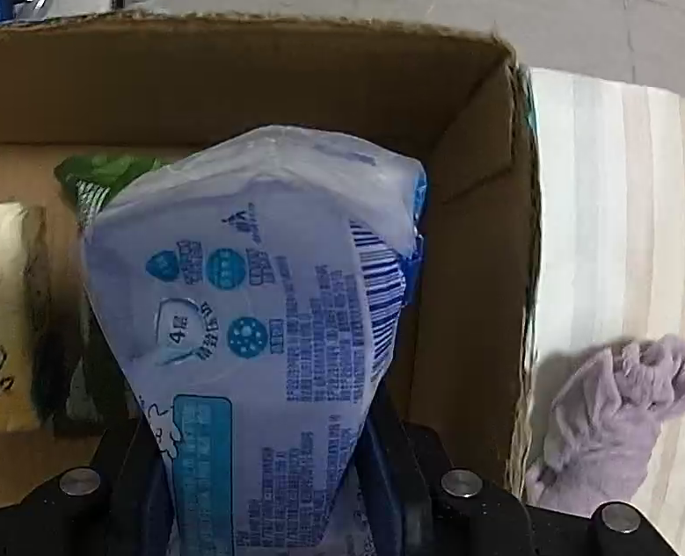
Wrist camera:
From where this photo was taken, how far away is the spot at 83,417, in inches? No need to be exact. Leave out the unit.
7
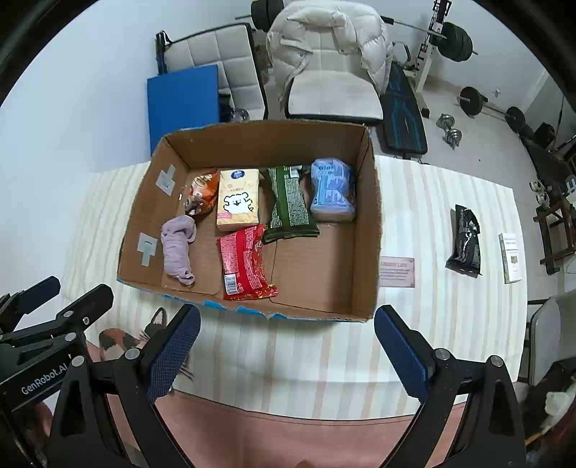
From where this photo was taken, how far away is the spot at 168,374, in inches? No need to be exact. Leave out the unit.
3
